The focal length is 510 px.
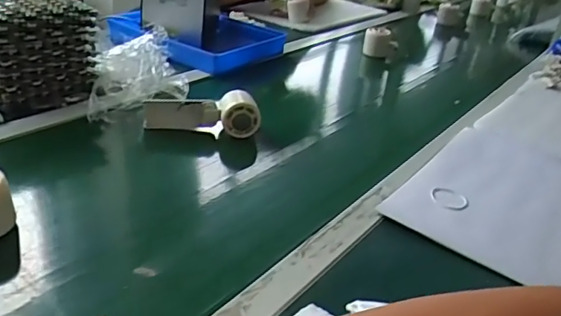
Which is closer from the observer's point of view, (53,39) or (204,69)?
(53,39)

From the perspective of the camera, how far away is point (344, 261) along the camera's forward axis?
53.6 centimetres

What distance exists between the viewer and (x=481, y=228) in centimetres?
60.9

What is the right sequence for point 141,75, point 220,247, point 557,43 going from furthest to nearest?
point 557,43
point 141,75
point 220,247

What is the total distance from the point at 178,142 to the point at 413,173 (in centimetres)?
34.8

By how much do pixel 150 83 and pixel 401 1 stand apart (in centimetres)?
110.3

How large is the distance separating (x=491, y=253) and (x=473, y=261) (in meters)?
0.039

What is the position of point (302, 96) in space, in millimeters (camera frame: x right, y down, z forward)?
(67, -188, 1559)

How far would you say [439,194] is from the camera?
64.2cm

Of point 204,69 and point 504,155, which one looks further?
point 204,69

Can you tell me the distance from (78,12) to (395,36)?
109.2 cm

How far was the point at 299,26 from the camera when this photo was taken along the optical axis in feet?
4.390

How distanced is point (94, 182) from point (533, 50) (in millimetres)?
1307

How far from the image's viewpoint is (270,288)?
47.3cm

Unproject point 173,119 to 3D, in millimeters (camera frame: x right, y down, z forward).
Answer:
(-158, -57, 752)

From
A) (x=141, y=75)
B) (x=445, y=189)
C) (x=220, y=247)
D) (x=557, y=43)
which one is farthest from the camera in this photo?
(x=557, y=43)

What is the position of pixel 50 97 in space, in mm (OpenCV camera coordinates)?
(-357, -94, 792)

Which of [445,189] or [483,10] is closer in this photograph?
[445,189]

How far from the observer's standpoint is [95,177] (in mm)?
863

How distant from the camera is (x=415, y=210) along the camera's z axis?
0.615 m

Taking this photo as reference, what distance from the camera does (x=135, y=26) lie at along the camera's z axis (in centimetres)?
103.4

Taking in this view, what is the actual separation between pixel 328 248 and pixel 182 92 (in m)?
0.438

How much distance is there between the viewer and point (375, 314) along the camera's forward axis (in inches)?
10.12
